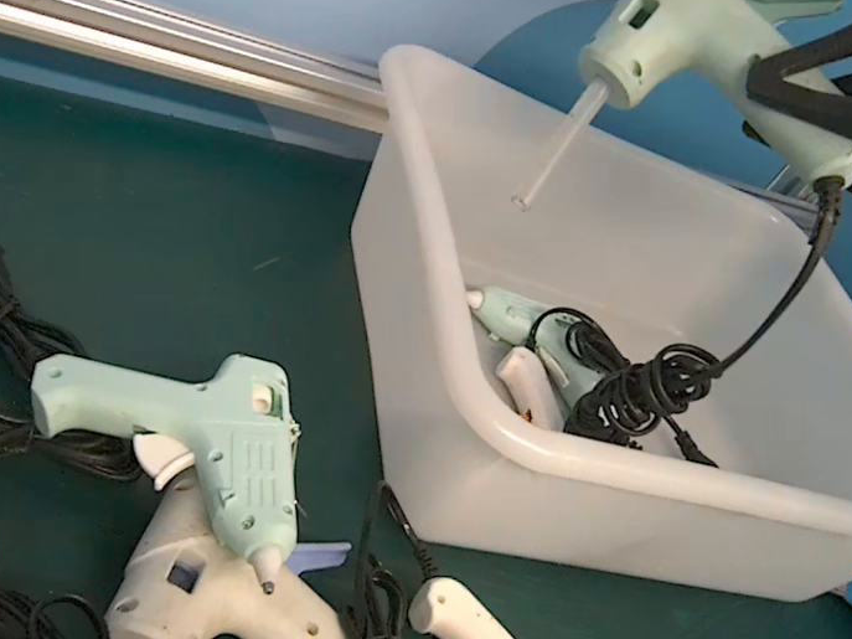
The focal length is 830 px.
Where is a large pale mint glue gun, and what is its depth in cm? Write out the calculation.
Pixel: (217, 423)
Opposite edges: (154, 479), (242, 355)
Span in the image = √((242 - 154)² + (479 - 355)²) = 152 px
Actual span ≈ 6.2 cm
Depth = focal length × actual span / span in the image = 830 × 6.2 / 152 = 33.9 cm
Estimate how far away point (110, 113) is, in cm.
51.8
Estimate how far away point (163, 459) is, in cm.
33.7
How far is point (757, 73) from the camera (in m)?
0.391
